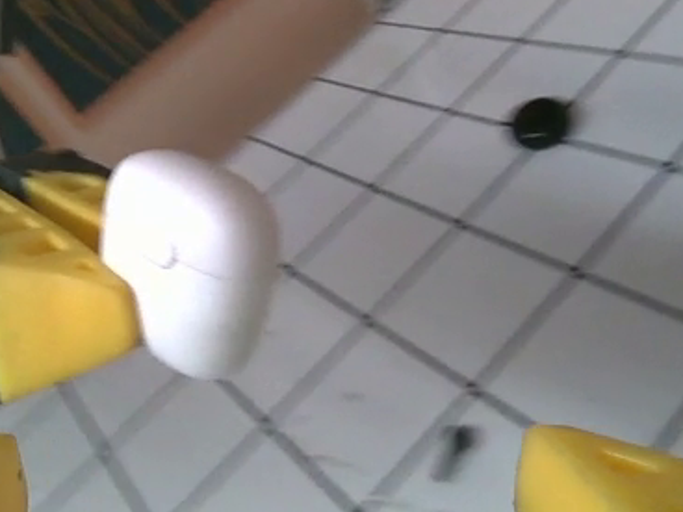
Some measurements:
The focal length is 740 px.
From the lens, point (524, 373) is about 44.7 cm away.
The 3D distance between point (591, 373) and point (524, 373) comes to 3.7 cm.
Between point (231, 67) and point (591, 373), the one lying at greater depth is point (231, 67).
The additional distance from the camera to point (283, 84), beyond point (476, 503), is 45.9 cm.
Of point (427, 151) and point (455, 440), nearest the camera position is point (455, 440).
